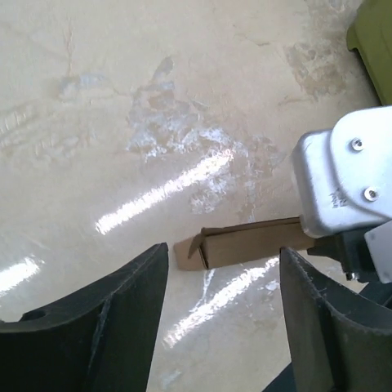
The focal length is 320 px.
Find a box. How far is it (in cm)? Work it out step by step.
Location: (247, 246)
Endpoints: (240, 225), (247, 261)
Span in the image = √((247 - 240)² + (261 - 225)²) = 37 px
True span ≈ 2.8 cm
Distance = focal length · true span / span in the image = 320 · 2.8 / 37 = 24.2 cm
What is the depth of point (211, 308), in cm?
30.4
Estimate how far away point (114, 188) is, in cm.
29.4
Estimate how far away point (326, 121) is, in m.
0.402
